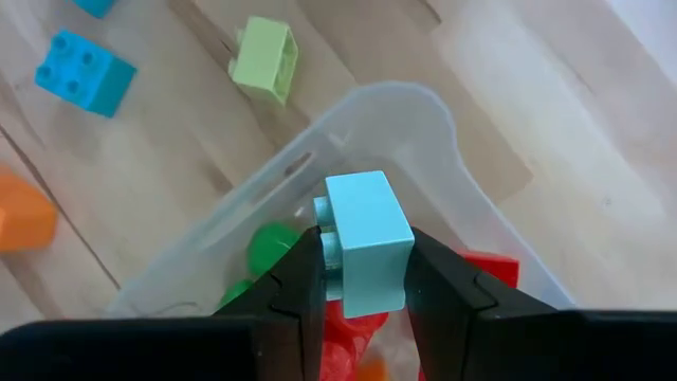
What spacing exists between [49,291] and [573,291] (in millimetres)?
290

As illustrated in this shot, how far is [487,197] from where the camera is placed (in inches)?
7.29

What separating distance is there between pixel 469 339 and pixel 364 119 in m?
0.142

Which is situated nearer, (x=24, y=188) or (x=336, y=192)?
(x=336, y=192)

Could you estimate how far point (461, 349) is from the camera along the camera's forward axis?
6.4cm

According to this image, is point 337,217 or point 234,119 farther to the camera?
point 234,119

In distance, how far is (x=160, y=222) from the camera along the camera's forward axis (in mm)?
191

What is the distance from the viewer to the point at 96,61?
0.172m

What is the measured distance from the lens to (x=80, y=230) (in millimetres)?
192

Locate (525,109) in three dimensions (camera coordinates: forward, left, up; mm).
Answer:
(185, -102, 43)

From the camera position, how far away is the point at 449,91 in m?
0.186

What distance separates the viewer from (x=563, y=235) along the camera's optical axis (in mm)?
184

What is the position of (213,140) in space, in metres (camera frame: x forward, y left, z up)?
(0.190, 0.068, 0.027)

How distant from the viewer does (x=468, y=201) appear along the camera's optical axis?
18.5 centimetres

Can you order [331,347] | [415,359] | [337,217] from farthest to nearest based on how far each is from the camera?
1. [415,359]
2. [331,347]
3. [337,217]

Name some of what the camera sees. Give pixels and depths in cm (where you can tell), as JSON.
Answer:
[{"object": "small clear tub", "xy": [394, 103]}, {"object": "light blue block", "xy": [368, 229], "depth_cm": 9.2}]

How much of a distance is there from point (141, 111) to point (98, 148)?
32 mm

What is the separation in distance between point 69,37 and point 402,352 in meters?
0.237
